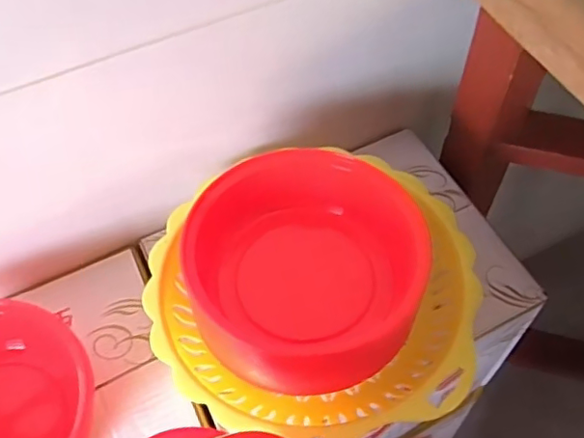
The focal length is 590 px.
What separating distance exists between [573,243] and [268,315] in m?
1.149

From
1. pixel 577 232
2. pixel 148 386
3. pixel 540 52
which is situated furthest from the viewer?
pixel 577 232

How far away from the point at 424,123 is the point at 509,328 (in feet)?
0.730

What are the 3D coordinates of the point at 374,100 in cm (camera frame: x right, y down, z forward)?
(8.3, -12.0, 59.6)

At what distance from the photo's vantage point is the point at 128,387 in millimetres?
489

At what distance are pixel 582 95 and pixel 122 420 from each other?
409 mm

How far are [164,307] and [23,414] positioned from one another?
0.156 m

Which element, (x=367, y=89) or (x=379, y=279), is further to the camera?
(x=367, y=89)

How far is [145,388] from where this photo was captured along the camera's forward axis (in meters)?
0.489

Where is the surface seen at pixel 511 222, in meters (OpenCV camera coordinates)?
(0.564, 0.009, 1.498)

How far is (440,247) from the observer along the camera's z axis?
0.483 meters

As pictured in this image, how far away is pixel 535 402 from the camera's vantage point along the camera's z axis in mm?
1041

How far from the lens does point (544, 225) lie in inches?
55.84

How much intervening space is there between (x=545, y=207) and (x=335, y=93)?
0.993m

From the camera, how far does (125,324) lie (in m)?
0.518

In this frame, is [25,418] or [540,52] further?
[25,418]

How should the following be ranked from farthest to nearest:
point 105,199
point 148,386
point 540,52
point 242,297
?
1. point 105,199
2. point 148,386
3. point 242,297
4. point 540,52

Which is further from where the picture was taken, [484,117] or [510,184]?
[510,184]

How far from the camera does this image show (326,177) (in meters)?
0.448

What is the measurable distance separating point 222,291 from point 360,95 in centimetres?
26.3

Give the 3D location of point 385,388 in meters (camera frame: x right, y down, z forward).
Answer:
(0.072, 0.129, 0.449)

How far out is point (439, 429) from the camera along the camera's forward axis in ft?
2.715

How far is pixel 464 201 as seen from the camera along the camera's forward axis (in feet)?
1.825
